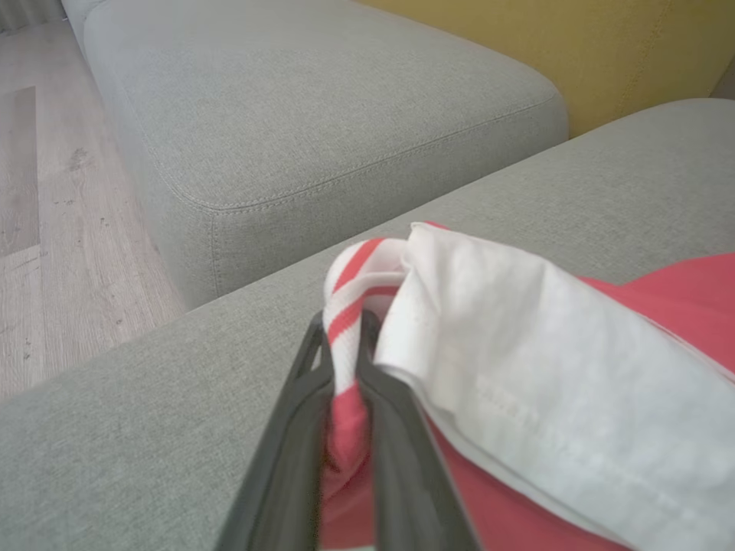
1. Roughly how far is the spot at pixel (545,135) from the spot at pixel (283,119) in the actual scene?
13.8 in
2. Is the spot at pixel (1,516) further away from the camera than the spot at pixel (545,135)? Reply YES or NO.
NO
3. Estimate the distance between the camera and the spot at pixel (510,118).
19.0 in
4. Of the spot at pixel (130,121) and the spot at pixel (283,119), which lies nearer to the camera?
the spot at pixel (283,119)
